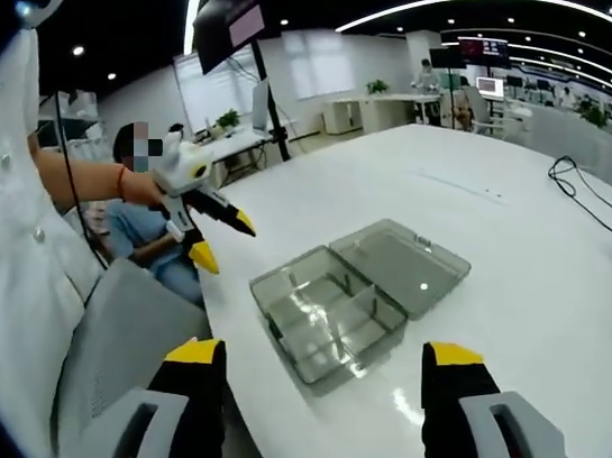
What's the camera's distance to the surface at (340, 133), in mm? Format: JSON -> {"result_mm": 4637}
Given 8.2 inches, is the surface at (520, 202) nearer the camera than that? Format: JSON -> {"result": false}
